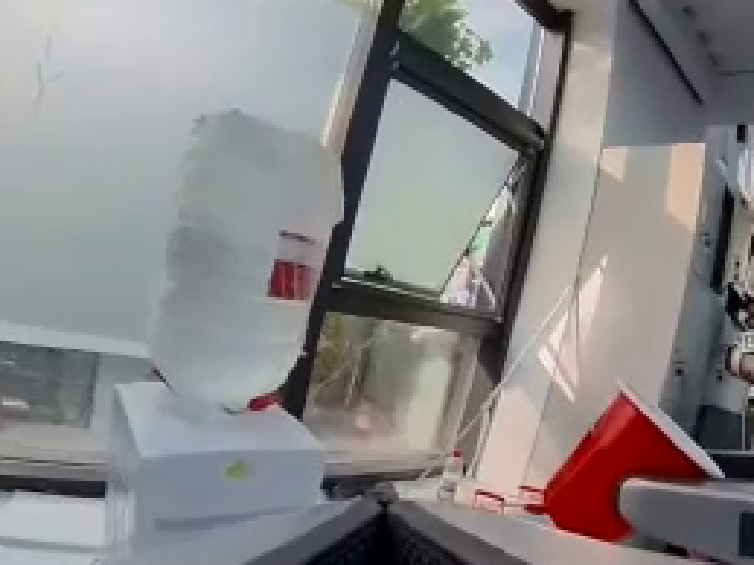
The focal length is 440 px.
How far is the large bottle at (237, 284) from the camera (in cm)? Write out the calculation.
Real size: about 41.5 cm
Edges: (209, 400), (276, 129)
Size in pixels = sqrt((276 - 209)^2 + (400 - 129)^2) = 279 px
Depth = focal length * real size / size in pixels = 440 * 41.5 / 279 = 65.4 cm
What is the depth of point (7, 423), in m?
0.926
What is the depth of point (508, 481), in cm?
167.7
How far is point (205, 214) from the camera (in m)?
0.589
